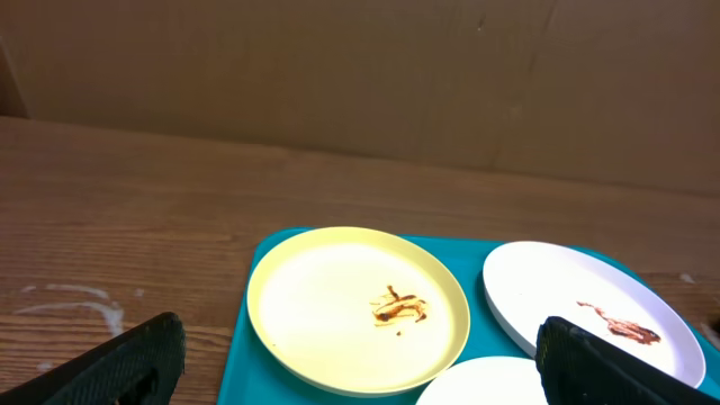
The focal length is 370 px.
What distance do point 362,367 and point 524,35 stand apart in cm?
51.2

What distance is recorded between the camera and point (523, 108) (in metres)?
0.594

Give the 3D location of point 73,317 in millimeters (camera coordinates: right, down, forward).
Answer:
(-219, 87, 275)

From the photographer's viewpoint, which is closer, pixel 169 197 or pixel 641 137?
pixel 169 197

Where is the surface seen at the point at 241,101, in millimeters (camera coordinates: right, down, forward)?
(-190, -160, 574)

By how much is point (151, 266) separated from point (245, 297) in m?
0.112

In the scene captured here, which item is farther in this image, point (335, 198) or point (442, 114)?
point (442, 114)

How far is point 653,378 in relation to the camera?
6.3cm

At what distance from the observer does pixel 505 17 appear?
1.699 feet

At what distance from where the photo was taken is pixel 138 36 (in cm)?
52.1

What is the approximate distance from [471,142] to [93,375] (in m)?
0.622

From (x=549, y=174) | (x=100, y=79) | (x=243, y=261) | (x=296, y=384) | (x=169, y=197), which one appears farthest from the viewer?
(x=549, y=174)

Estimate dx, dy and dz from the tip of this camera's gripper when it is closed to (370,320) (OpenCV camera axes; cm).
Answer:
(0.8, 6.4, 21.2)

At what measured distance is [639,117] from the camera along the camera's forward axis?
61.1 centimetres

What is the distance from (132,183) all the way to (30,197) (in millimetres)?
96

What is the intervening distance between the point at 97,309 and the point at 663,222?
2.432ft

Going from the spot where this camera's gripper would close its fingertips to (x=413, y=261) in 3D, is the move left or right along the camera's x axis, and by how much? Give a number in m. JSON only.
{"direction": "right", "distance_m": 0.052}

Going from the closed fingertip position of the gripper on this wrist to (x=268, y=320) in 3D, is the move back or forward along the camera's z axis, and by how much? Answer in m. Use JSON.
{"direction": "forward", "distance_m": 0.189}

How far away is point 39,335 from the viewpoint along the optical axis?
0.847ft

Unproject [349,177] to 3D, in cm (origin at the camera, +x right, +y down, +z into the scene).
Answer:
(-1.9, -4.0, 54.8)

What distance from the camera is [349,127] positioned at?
1.974ft

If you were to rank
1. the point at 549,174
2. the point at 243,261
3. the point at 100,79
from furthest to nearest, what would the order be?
the point at 549,174 → the point at 100,79 → the point at 243,261

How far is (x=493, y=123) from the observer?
0.607 m

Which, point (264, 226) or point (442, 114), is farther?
point (442, 114)

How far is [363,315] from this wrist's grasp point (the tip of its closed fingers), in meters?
0.224

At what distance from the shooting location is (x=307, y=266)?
34.7 centimetres

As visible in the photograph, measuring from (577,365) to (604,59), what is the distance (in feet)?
2.074
